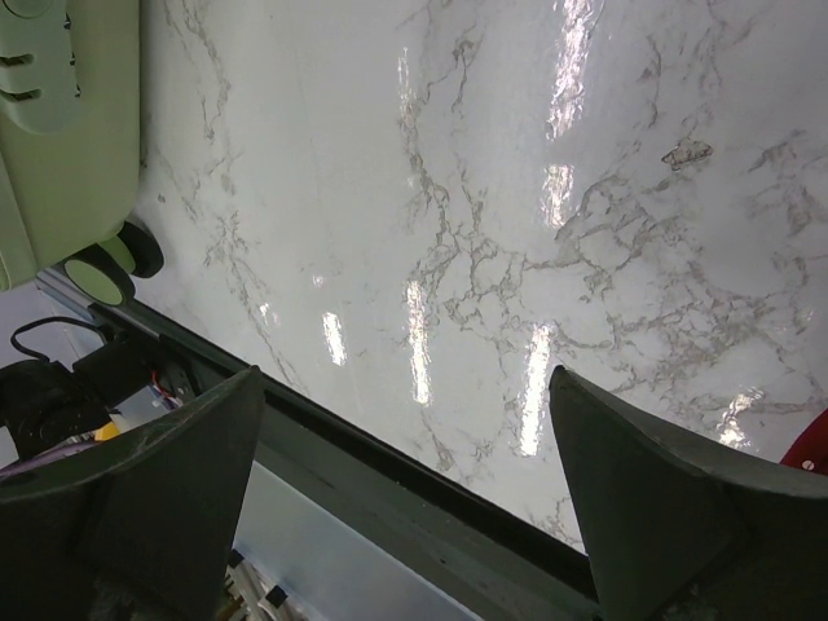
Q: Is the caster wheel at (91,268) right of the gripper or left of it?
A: left
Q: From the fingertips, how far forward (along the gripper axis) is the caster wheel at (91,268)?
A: approximately 18.6 centimeters
